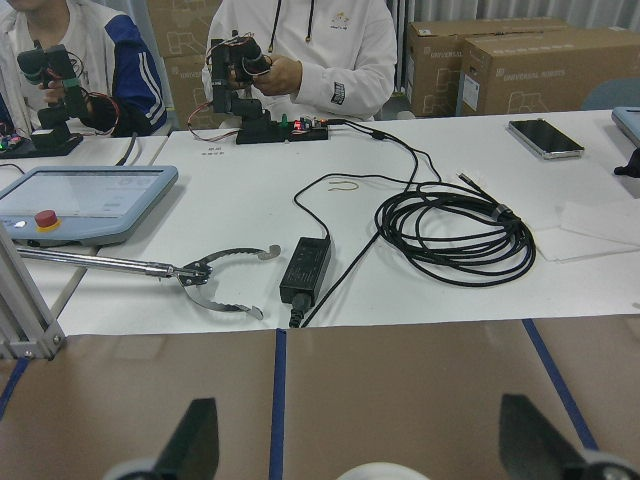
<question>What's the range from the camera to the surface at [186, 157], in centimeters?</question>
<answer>95.1</answer>
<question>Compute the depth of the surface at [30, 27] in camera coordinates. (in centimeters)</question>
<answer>122.4</answer>
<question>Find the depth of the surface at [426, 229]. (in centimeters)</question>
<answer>70.4</answer>
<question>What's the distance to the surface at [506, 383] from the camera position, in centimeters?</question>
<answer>39.5</answer>
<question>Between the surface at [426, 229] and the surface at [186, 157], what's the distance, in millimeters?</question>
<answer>523</answer>
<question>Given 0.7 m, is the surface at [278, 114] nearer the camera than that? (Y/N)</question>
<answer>N</answer>
